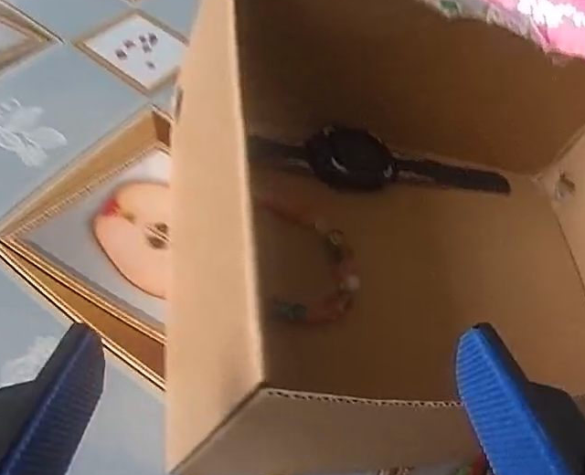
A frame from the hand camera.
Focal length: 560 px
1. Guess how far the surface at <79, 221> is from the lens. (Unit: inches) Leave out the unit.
9.9
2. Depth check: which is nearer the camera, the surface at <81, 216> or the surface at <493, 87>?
surface at <81, 216>
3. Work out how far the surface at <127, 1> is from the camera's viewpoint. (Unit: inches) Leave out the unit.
14.1
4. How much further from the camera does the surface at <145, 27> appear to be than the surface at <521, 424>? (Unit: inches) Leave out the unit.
10.4
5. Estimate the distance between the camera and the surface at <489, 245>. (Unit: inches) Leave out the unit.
13.7
